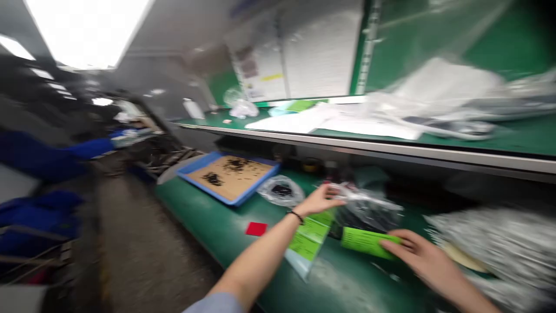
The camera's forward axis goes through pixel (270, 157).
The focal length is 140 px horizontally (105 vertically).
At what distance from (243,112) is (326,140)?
1.335 feet

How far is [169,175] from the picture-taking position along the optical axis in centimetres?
125.2

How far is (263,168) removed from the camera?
81.2 centimetres

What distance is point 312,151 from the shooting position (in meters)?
0.76

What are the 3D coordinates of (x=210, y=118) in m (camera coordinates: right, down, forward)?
(-0.369, -0.322, 0.855)

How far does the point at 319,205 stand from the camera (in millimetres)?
370

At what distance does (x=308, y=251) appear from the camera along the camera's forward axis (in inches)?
15.63

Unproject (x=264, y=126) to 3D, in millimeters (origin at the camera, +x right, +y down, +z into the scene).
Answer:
(-15, -125, 419)

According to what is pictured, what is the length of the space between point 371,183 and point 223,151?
84.7 centimetres

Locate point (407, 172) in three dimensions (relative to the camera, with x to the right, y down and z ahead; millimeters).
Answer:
(594, 86, 597)

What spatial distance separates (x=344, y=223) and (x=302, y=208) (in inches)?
7.46

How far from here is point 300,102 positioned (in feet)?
1.63

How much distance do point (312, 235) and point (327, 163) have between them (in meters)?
0.41

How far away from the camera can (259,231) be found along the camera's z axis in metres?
0.49

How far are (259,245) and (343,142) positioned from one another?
1.078ft

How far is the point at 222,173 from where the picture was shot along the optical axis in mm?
830

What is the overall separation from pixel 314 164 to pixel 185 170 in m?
0.79

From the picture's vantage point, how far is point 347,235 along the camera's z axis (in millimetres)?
302
